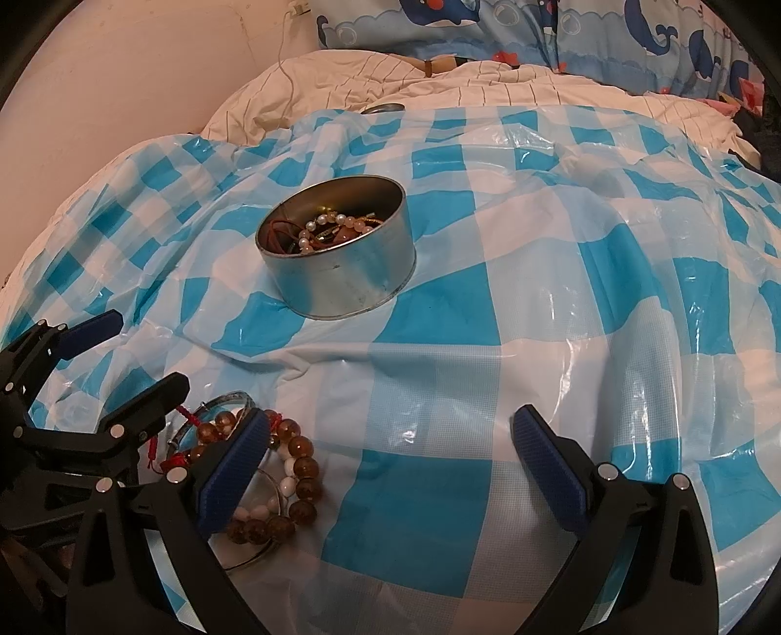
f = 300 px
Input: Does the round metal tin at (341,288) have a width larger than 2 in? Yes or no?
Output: yes
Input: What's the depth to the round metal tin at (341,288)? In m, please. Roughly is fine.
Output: 0.16 m, roughly.
